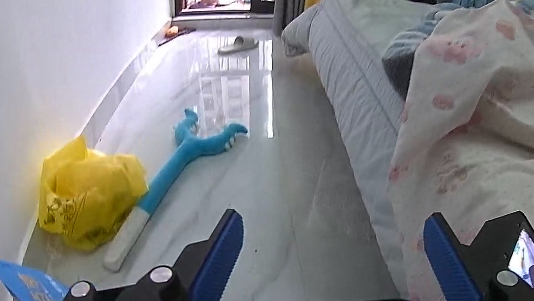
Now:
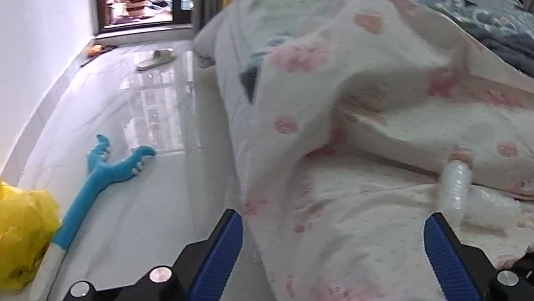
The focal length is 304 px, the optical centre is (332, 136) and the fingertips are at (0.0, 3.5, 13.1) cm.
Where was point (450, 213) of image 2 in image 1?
out of view
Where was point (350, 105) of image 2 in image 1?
[491, 93]
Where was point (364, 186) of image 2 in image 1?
[497, 157]
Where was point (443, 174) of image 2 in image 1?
out of view
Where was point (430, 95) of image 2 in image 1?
out of view
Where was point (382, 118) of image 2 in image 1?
[510, 106]
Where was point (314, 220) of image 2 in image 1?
[458, 182]
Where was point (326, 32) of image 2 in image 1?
[472, 33]
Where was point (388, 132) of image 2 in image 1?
[516, 116]
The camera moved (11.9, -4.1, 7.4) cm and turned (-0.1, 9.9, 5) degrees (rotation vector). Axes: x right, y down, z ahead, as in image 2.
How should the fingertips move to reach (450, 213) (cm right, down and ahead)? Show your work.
In image 1: out of view, so can't triangulate
Estimated depth ≈ 24.9 cm
Right of the camera ≈ 10.5 cm
Down from the camera ≈ 6.8 cm
From the fingertips = (right, down, depth) - fingertips = (10.5, 6.8, 24.9) - (0.0, 3.5, 13.1) = (10.5, 3.3, 11.8) cm
Is that point where the fingertips would close? no
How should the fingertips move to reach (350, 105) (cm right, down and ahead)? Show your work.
In image 1: (491, 93)
Lens distortion: too large to triangulate
Estimated depth ≈ 30.8 cm
Right of the camera = (x - centre x) · depth / focal length = (350 - 332) · 30.8 / 304 = 1.8 cm
Down from the camera = (y - centre y) · depth / focal length = (105 - 136) · 30.8 / 304 = -3.1 cm
From the fingertips = (right, down, depth) - fingertips = (1.8, -3.1, 30.8) - (0.0, 3.5, 13.1) = (1.8, -6.6, 17.7) cm
Is that point where the fingertips would close? no
